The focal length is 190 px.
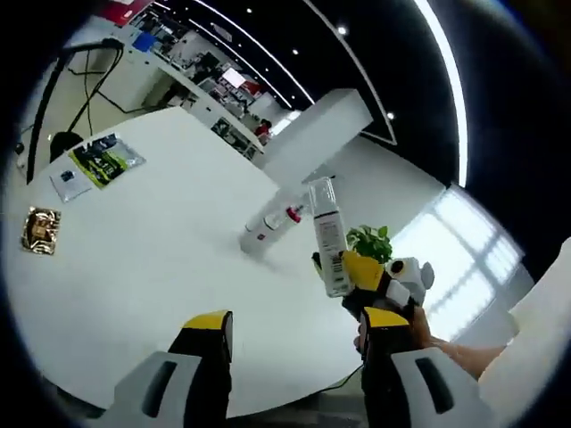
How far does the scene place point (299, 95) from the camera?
16.488ft

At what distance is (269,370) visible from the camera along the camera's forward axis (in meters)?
0.214

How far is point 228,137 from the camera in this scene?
11.491 feet

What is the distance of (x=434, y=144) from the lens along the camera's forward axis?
6.881ft

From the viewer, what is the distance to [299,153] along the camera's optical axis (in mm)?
2779

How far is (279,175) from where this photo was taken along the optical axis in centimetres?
290.7

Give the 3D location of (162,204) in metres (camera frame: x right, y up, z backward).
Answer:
(-0.234, 0.038, -0.275)

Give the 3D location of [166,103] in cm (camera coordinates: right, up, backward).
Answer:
(-247.8, 236.4, -243.5)

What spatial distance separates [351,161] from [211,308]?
3746 mm

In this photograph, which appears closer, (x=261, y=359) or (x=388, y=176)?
(x=261, y=359)

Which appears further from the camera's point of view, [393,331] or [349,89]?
[349,89]

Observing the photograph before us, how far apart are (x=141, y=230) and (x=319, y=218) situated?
24.4cm

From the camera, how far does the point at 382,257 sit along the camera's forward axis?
107.3 centimetres

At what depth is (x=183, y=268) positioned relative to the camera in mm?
233

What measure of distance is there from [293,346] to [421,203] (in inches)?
114.55

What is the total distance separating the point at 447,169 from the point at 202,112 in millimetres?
3587
